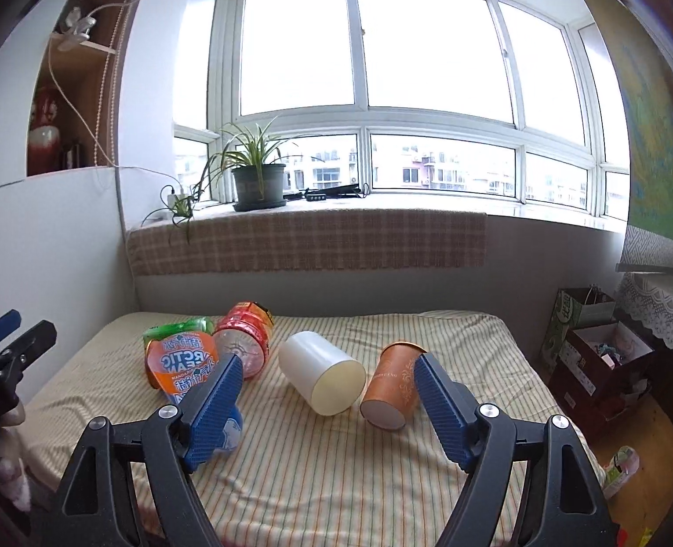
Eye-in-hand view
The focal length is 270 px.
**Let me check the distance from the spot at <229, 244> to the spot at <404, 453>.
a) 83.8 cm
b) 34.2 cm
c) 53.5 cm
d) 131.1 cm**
c) 53.5 cm

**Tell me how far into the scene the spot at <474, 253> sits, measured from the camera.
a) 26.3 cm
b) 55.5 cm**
b) 55.5 cm

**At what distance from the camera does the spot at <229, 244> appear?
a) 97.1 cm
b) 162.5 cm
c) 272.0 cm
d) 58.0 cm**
d) 58.0 cm

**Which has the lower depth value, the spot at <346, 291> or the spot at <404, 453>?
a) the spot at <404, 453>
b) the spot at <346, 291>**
a) the spot at <404, 453>

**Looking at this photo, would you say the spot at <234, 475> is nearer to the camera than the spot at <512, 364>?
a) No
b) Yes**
b) Yes

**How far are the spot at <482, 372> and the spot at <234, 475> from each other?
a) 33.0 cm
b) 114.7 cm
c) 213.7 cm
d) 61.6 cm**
a) 33.0 cm

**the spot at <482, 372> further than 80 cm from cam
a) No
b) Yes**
a) No

